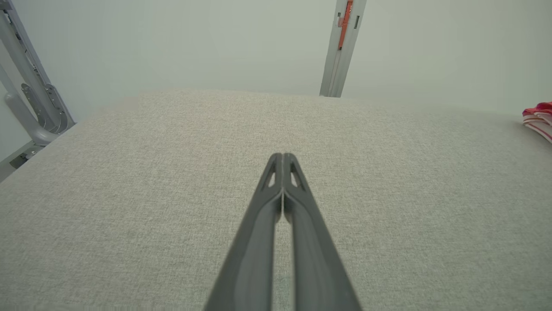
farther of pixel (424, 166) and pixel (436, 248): pixel (424, 166)
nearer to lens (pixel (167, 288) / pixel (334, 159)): pixel (167, 288)
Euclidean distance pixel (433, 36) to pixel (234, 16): 61.7 cm
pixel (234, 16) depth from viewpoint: 62.7 cm
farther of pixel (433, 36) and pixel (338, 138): pixel (433, 36)
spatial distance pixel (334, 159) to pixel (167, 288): 21.7 cm
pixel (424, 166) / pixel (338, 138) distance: 11.6 cm
